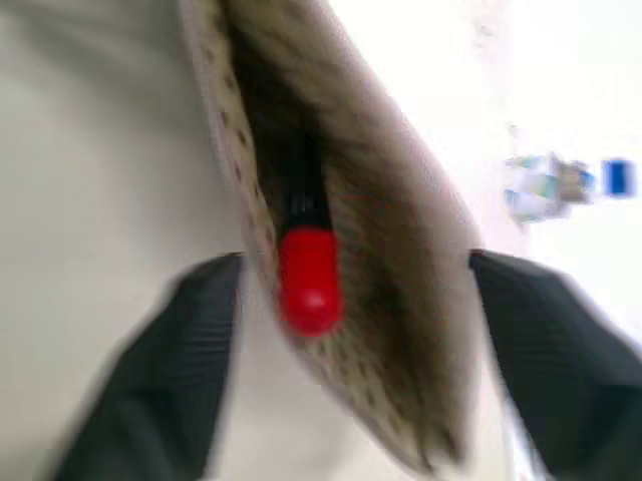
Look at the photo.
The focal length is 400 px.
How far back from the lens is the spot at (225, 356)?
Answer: 8.1 centimetres
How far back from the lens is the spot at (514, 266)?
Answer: 8.4 centimetres
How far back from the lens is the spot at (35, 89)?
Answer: 12.3 centimetres
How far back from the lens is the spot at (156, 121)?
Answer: 15.4 centimetres
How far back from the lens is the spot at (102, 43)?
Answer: 14.1 centimetres
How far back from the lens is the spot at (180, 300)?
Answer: 7.3 centimetres
